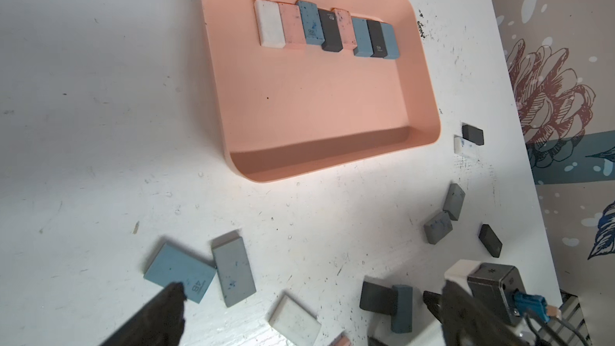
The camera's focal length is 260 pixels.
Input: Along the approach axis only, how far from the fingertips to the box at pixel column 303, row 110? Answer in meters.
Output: Roughly 0.204 m.
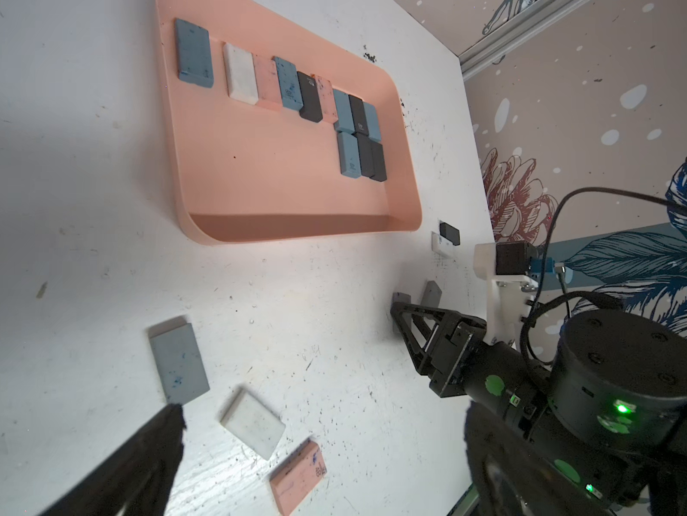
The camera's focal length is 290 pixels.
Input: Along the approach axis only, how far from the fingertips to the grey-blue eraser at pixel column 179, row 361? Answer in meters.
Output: Roughly 0.074 m.
